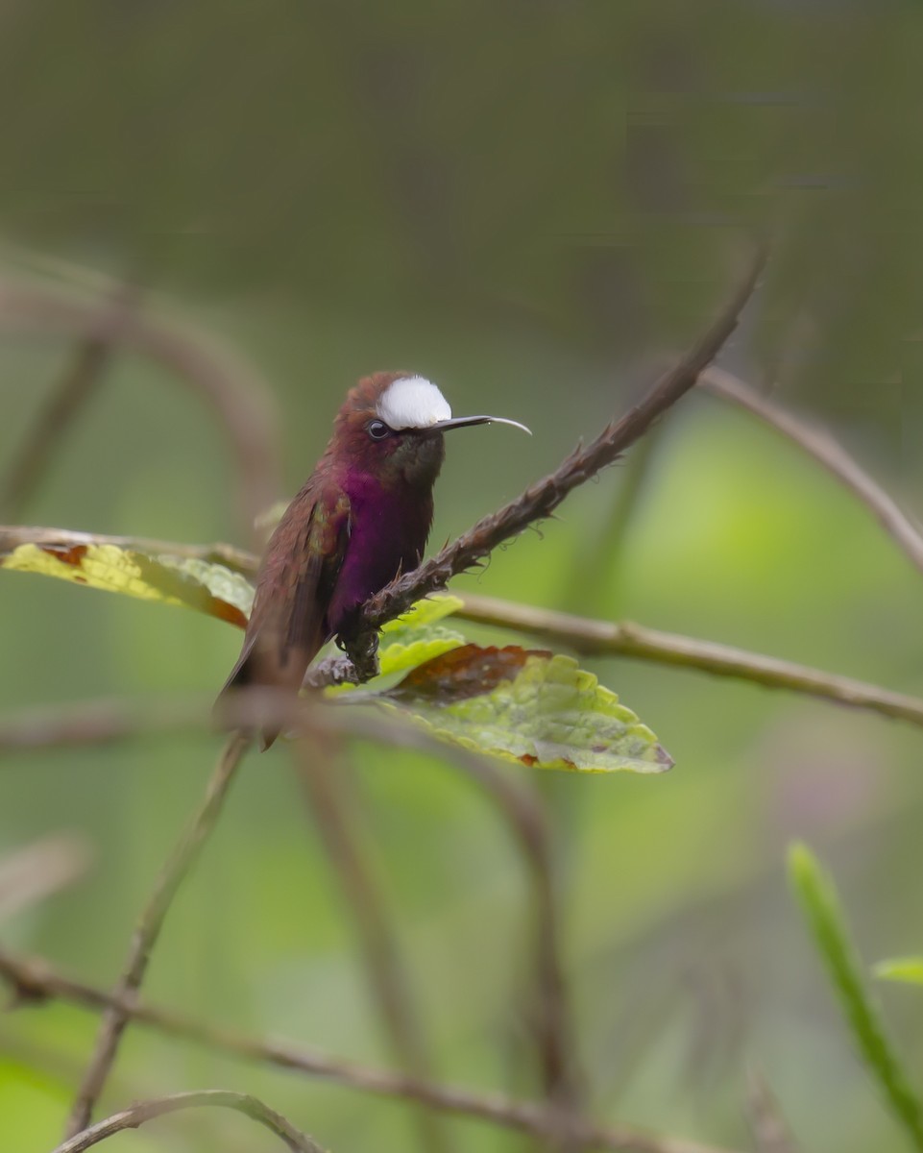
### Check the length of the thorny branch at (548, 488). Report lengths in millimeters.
80 mm

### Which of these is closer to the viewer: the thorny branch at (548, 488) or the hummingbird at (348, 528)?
the thorny branch

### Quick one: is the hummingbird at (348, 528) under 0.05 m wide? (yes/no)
yes

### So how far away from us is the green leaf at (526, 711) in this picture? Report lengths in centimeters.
33.0 cm

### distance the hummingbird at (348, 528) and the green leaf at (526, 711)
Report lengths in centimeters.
5.7 cm

